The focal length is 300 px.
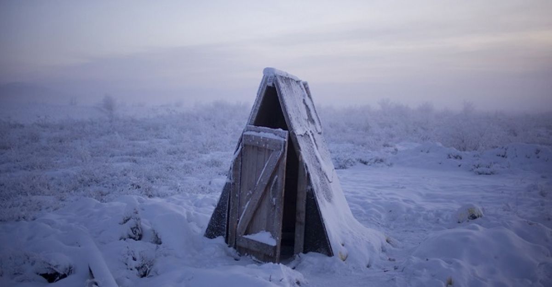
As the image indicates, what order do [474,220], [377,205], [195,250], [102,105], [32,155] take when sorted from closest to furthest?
[195,250], [474,220], [377,205], [32,155], [102,105]

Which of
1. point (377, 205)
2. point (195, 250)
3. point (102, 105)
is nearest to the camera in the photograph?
point (195, 250)

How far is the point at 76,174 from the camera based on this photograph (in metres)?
9.54

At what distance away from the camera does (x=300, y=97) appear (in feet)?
19.3

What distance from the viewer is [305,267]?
15.4 ft

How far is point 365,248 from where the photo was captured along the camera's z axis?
5.15 metres

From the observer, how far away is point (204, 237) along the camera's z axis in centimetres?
555

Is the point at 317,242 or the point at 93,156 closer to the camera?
the point at 317,242

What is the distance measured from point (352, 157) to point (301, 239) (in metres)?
9.79

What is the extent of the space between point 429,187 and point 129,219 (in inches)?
351

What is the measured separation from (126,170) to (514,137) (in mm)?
22461

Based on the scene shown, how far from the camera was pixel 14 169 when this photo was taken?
10195 mm

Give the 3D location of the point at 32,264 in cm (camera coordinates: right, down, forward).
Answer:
(-322, 160, 397)

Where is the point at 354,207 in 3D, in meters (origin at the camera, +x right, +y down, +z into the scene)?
(2.08, 1.68, 7.90)

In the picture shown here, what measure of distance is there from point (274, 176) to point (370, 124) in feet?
74.0

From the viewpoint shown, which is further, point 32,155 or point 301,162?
point 32,155

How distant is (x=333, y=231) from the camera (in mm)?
5043

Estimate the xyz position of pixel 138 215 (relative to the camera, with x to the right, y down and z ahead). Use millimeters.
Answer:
(-2465, 1284, 5371)

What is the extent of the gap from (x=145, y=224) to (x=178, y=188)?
3.57 m

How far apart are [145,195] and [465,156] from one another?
13396 millimetres

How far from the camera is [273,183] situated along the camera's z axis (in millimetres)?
4844

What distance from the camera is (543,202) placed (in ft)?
24.9

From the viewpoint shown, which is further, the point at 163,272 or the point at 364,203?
the point at 364,203
